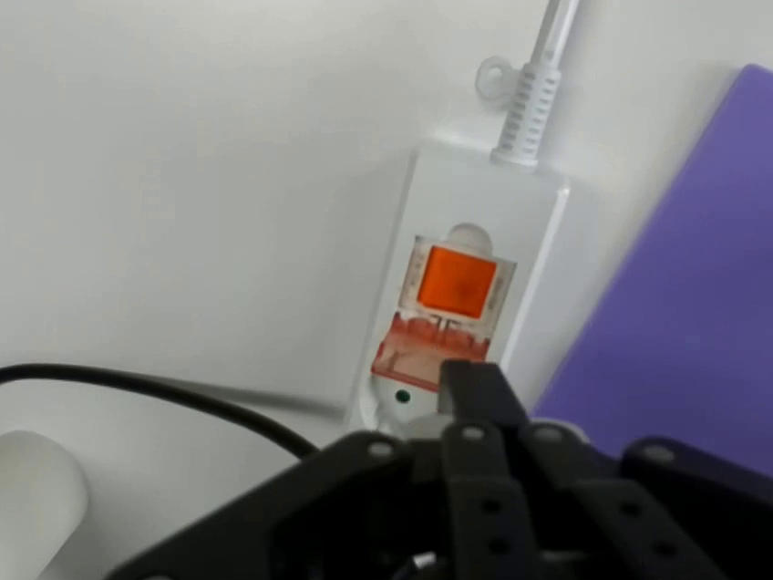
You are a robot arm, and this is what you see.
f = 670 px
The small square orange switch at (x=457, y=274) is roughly 0.8 inches across.
